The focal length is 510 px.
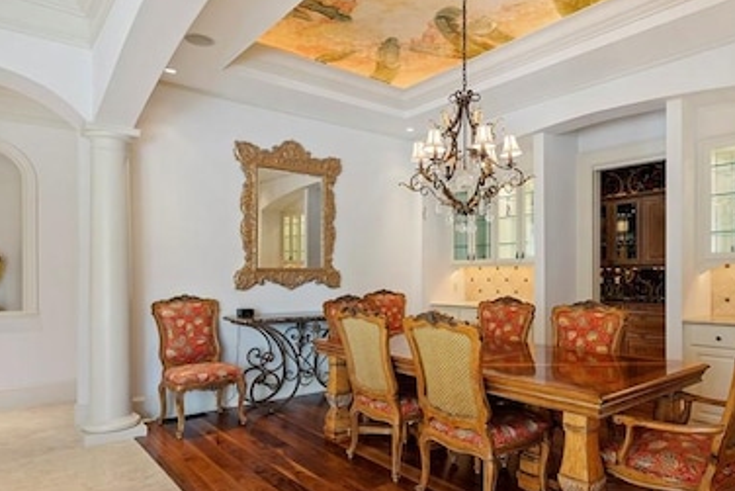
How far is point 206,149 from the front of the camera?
5007mm

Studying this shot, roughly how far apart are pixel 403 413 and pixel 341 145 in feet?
11.4

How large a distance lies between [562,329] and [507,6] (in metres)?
2.34

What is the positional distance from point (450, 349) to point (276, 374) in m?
2.95

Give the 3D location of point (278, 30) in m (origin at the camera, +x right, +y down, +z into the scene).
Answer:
(-0.67, -1.70, 4.34)

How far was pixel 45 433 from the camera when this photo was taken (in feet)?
13.9

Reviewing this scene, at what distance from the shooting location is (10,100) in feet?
17.0

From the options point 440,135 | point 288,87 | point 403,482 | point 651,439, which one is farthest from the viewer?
point 288,87

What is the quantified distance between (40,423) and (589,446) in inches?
176

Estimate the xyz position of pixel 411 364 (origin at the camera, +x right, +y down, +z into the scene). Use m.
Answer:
(0.28, 0.72, 3.01)

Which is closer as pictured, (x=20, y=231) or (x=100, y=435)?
(x=100, y=435)

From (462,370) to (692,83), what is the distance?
9.37ft

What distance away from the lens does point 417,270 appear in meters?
6.27

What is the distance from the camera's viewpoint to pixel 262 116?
210 inches

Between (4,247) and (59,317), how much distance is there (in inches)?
33.2

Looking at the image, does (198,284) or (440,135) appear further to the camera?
(198,284)

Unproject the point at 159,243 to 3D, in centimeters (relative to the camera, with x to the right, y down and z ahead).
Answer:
(-179, 1, 476)

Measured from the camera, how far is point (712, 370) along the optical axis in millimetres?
3599

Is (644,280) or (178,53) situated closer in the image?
(178,53)

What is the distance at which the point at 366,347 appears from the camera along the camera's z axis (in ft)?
10.3

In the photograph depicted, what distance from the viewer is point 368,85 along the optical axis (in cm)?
507

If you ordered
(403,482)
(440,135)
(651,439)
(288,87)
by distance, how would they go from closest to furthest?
(651,439) → (403,482) → (440,135) → (288,87)

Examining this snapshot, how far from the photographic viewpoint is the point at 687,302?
12.4ft
